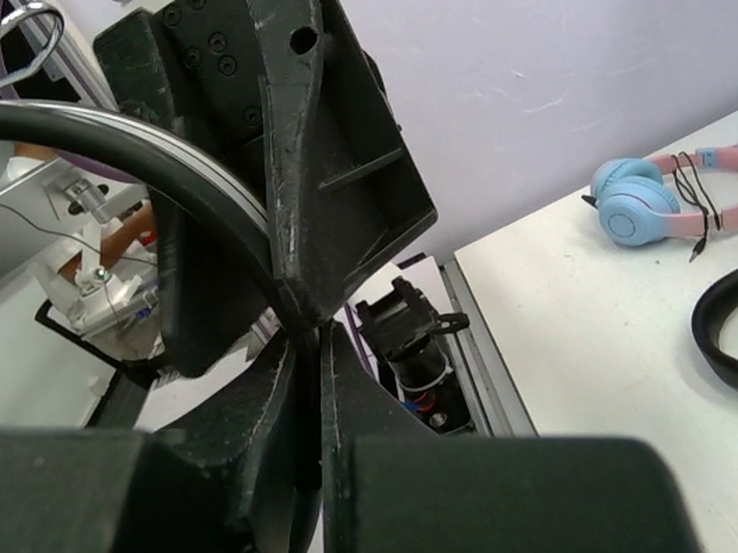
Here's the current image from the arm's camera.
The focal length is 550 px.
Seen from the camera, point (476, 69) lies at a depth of 808 millimeters.
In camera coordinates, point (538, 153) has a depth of 873 millimeters.
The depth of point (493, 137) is 857 millimeters.
